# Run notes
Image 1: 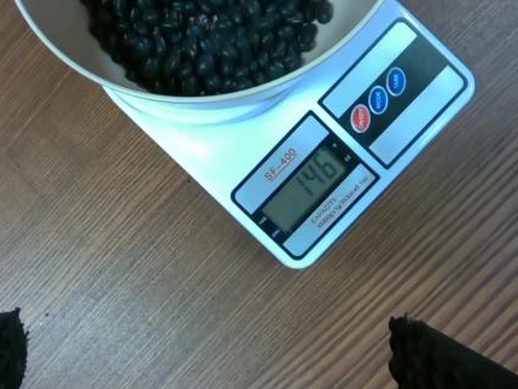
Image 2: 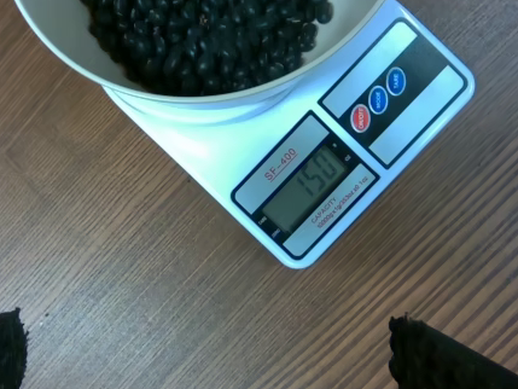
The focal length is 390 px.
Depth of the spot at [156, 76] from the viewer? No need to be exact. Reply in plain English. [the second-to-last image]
19 centimeters.
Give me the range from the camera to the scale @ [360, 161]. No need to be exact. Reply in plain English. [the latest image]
It's roughly 23 centimeters from the lens.
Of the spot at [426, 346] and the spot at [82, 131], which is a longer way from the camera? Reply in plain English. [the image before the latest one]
The spot at [82, 131] is more distant.
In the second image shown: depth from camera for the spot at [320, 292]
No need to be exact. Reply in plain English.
24 centimeters, roughly.
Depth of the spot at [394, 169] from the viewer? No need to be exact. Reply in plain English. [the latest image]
Looks like 23 centimeters.
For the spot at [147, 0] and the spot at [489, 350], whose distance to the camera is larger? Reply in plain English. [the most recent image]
The spot at [489, 350], I'd say.
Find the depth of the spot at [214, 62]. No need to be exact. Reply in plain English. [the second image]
Approximately 19 centimeters.
